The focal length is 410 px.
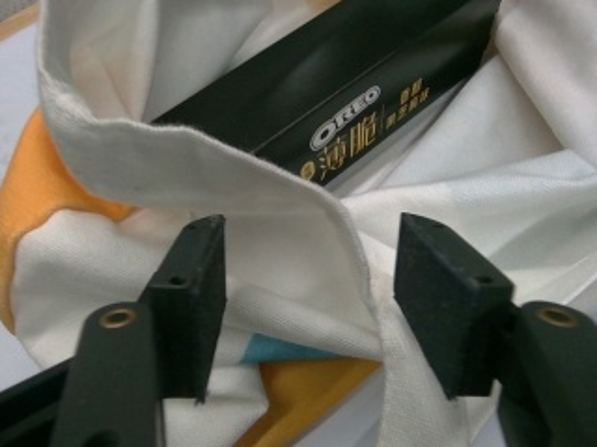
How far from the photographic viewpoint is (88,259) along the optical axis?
116 mm

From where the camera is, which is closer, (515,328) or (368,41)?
(515,328)

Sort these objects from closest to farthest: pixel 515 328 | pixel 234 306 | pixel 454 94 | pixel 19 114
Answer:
pixel 515 328, pixel 234 306, pixel 454 94, pixel 19 114

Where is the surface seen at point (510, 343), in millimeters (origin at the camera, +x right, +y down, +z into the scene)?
(37, 21, 72)

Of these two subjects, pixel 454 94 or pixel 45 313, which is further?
pixel 454 94

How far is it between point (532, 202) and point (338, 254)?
77 millimetres

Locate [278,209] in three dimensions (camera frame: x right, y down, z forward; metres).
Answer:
(-0.005, -0.004, 0.103)

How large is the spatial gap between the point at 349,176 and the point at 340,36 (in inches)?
2.57

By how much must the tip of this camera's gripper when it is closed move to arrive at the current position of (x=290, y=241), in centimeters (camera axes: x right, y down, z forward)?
(-0.5, -0.2, 1.8)

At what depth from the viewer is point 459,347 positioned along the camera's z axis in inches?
3.05

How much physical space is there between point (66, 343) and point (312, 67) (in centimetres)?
14.5

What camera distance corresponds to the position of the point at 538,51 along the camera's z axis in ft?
0.63

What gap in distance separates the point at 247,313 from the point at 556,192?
11.5 centimetres

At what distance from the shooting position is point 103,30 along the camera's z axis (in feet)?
0.51

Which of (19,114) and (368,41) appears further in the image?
(19,114)

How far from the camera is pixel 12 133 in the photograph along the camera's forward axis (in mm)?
273

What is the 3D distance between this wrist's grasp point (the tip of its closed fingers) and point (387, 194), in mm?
55

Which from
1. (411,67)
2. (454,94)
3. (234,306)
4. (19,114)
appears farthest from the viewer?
(19,114)

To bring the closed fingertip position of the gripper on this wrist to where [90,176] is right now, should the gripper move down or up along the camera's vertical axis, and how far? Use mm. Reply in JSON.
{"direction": "up", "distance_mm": 19}

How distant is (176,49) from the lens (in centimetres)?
19.6

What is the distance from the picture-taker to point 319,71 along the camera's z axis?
0.573 ft

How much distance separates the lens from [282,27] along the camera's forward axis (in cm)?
26.7

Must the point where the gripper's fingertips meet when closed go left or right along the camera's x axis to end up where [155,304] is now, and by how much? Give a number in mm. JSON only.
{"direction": "left", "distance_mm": 27}

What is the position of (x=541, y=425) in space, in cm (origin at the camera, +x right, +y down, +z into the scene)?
(3.7, 3.1, 6.4)

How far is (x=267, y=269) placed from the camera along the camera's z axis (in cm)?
12.4

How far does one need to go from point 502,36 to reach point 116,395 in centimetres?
23.2

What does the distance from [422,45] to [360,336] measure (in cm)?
13.3
